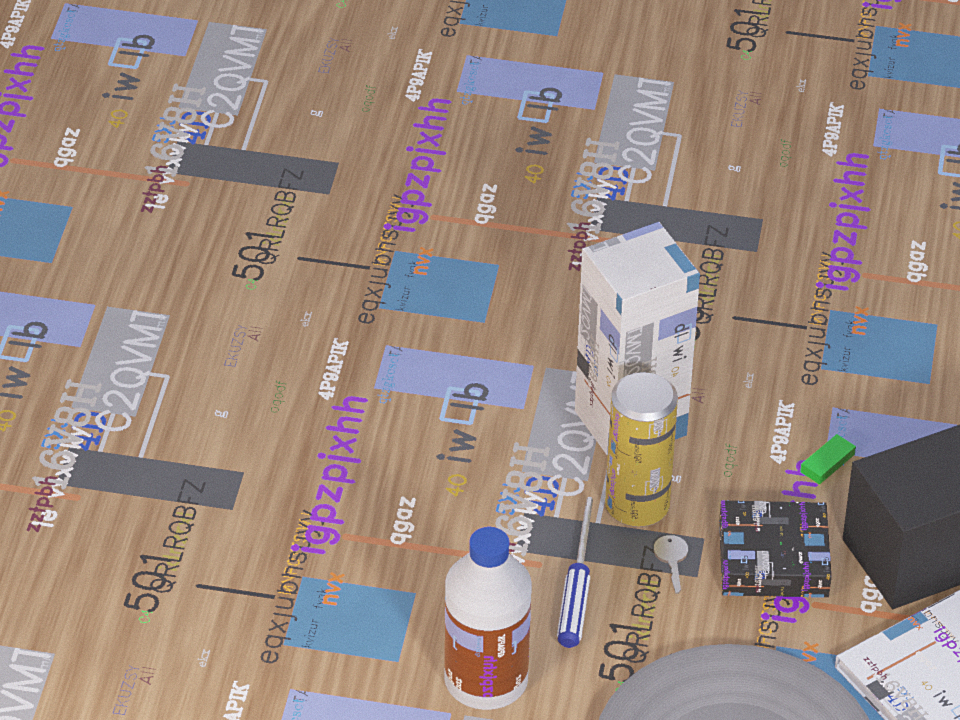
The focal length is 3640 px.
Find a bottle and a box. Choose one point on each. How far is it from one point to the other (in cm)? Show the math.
Bottle: pixel (487, 623), depth ≈ 275.6 cm
Box: pixel (634, 322), depth ≈ 290.2 cm
Gap across the image ≈ 25.8 cm
Depth gap = 290.2 - 275.6 = 14.6 cm
Straight-line distance = √(gap across the image² + depth gap²) = √(25.8² + 14.6²) = 29.6 cm
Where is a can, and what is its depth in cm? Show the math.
Location: (641, 449)
Edges: (608, 447), (673, 452)
Size in the image = √((673 - 608)² + (452 - 447)²) = 65 px
Actual size ≈ 5.2 cm
Depth = focal length × actual size / size in the image = 3640 × 5.2 / 65 = 291.2 cm
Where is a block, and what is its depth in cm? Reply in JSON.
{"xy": [828, 459], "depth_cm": 300.6}
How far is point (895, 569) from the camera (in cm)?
287.6
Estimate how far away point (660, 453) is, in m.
2.90
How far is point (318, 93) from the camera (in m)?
3.33
